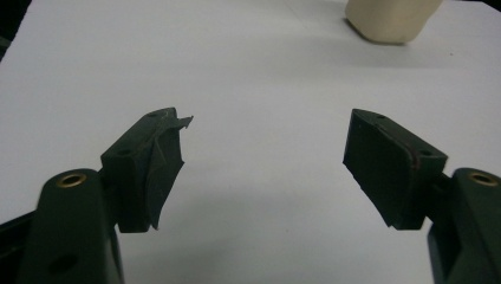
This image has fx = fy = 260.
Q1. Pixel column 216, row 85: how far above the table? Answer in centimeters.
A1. 0.0

